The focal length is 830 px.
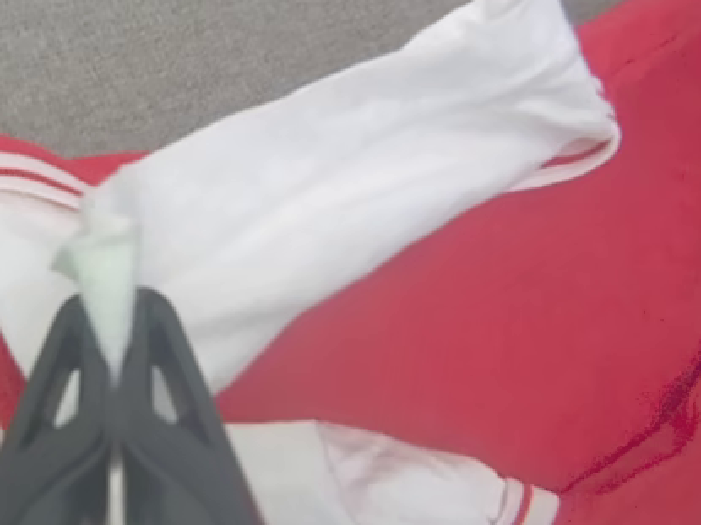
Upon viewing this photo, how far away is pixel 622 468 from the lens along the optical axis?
0.270m

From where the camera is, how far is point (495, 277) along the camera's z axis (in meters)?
0.286

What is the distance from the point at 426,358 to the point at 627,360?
67 millimetres

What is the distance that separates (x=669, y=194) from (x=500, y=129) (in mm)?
176

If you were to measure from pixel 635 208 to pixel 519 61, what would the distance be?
167mm

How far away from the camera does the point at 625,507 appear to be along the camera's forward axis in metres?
0.260

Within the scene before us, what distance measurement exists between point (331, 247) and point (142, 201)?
0.034 meters

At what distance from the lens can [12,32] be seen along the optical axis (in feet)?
0.815

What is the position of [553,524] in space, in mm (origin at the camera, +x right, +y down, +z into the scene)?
(55, 73, 248)

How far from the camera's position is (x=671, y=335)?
11.80 inches

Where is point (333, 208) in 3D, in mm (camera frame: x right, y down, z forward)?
(-3, -9, 143)

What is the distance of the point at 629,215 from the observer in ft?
1.028

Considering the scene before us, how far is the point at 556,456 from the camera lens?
268mm

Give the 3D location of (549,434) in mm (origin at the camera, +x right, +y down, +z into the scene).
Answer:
(58, 52, 270)

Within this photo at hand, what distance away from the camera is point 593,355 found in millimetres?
286

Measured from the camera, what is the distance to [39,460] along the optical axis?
0.073 m
